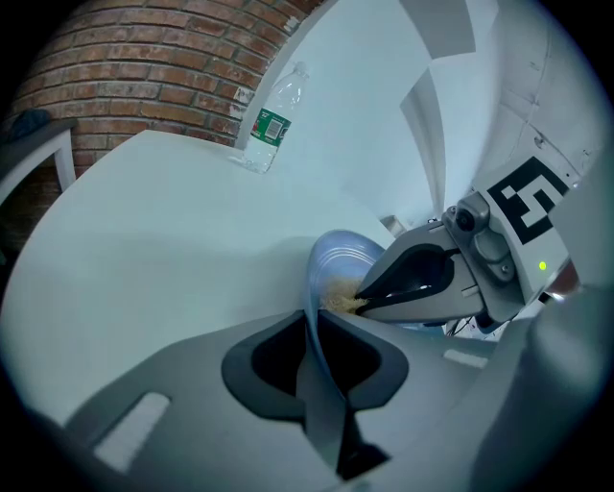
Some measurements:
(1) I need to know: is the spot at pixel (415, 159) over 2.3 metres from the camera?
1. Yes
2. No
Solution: 2.
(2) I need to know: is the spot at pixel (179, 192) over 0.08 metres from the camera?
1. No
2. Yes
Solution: 2.
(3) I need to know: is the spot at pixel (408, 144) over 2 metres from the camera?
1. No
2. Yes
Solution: 1.
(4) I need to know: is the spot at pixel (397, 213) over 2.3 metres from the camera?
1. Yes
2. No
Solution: 2.
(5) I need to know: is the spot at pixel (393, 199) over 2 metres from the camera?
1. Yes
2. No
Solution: 2.
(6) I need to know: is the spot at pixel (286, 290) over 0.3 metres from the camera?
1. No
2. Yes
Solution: 1.
